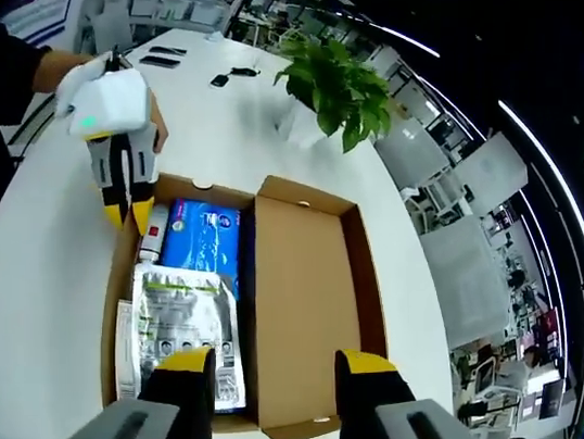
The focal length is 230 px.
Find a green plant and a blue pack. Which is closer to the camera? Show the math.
Green plant: pixel (334, 86), depth ≈ 41.5 cm
Blue pack: pixel (202, 239), depth ≈ 29.0 cm
Comparison: 29.0 < 41.5
Closer to the camera: blue pack
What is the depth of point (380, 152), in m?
1.482
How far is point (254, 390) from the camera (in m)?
0.205
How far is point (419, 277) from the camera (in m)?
0.607
